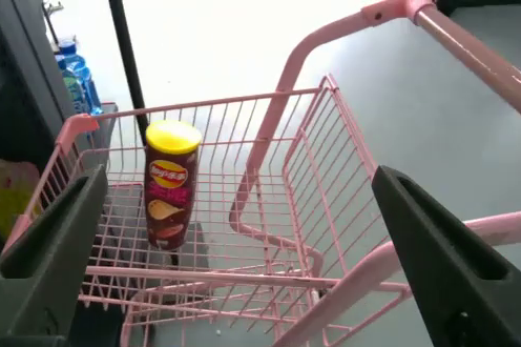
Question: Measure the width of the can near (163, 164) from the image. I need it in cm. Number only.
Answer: 6.2

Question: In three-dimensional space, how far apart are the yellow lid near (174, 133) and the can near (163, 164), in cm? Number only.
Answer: 3.8

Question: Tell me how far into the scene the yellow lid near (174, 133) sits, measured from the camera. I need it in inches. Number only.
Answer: 15.4

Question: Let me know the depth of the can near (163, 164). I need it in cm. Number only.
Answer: 38.8

